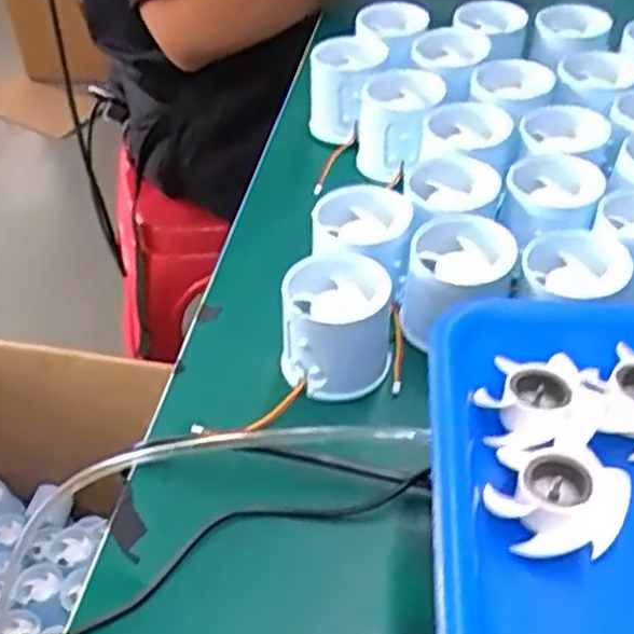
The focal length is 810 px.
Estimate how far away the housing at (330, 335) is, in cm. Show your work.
Edge pixels: (336, 250), (336, 402)
Real size: about 7.7 cm
Size in the image = 402 - 250 = 152 px
Distance = focal length * real size / size in the image = 810 * 7.7 / 152 = 41.0 cm
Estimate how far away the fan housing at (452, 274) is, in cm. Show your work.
Edge pixels: (426, 222), (426, 351)
Real size: about 6.6 cm
Size in the image = 351 - 222 = 129 px
Distance = focal length * real size / size in the image = 810 * 6.6 / 129 = 41.4 cm
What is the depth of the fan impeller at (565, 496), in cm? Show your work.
Edge pixels: (481, 502), (630, 502)
Real size: about 5.0 cm
Size in the image = 630 - 481 = 149 px
Distance = focal length * real size / size in the image = 810 * 5.0 / 149 = 27.2 cm
